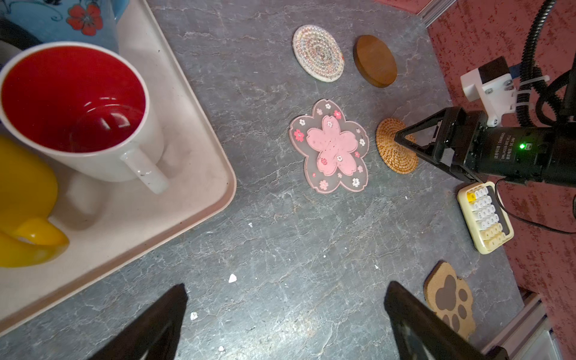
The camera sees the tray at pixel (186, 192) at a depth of 23 cm.
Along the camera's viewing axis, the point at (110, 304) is 19 cm out.
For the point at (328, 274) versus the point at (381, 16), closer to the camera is the point at (328, 274).
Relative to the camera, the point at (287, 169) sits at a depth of 29 cm.
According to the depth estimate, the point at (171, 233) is 21 cm from the camera.
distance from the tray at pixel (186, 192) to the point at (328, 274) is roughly 21 cm
